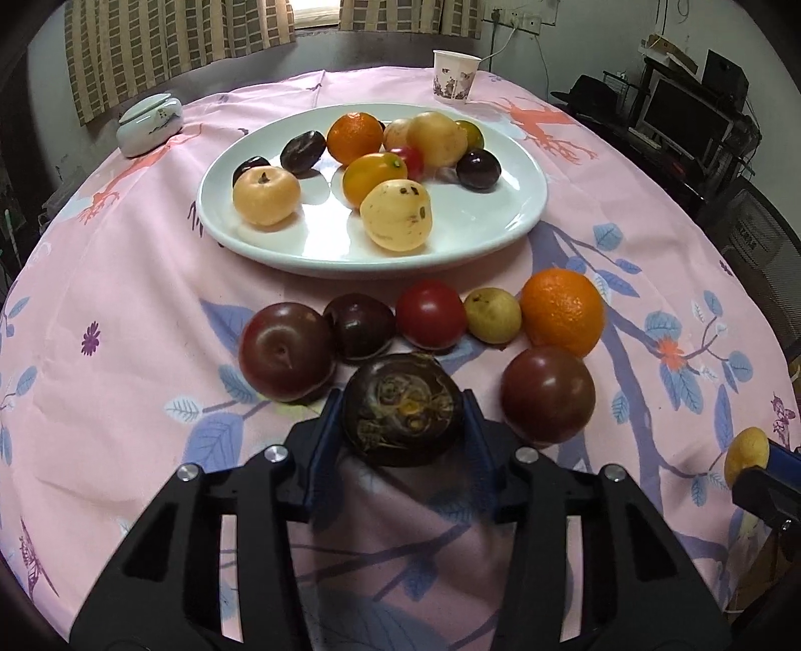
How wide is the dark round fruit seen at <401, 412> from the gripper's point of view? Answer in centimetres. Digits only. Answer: 4.2
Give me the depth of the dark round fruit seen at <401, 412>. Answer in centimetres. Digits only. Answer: 9.9
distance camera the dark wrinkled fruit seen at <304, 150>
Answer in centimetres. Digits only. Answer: 20.1
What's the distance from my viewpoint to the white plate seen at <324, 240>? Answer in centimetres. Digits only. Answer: 17.6
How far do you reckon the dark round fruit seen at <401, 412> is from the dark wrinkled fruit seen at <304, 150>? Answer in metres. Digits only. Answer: 0.202
